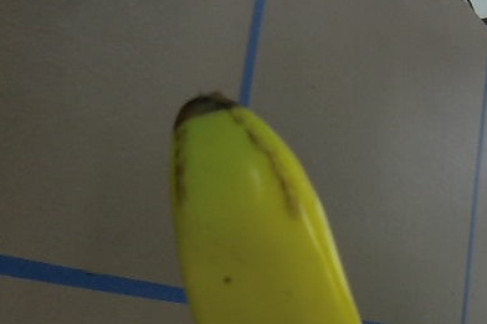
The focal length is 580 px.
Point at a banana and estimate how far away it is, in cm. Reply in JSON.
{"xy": [265, 283], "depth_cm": 12.3}
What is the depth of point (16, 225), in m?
0.302
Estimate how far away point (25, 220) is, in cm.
30.5
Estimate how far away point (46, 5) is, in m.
0.313
